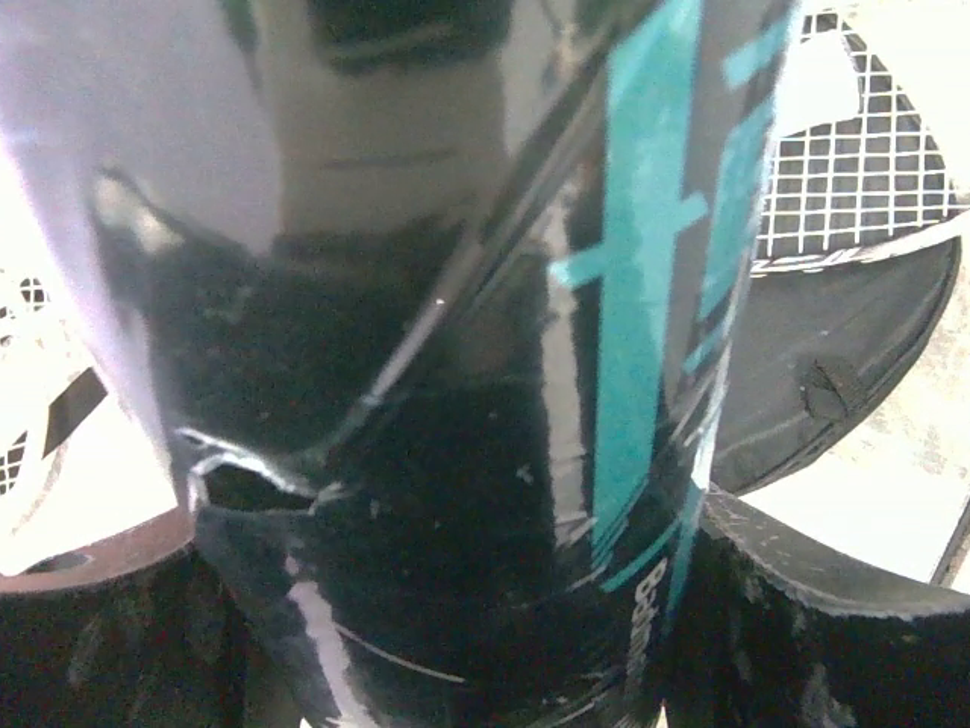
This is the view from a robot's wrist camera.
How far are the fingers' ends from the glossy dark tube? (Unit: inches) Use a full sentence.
Right now, the glossy dark tube is 4.4 in from the gripper tips.
